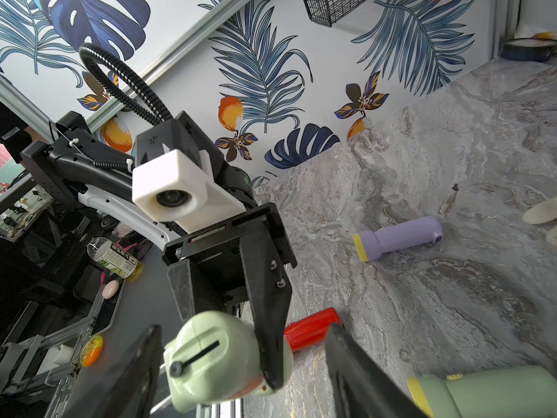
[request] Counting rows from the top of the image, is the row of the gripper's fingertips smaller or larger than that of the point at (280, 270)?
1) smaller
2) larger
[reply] 2
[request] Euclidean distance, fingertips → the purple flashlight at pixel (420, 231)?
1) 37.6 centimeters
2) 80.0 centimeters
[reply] 1
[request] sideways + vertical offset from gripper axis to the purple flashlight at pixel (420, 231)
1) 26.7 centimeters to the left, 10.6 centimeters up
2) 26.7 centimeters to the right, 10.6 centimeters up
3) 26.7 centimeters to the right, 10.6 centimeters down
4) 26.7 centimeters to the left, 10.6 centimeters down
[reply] 3
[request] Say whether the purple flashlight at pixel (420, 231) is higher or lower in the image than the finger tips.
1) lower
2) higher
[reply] 2
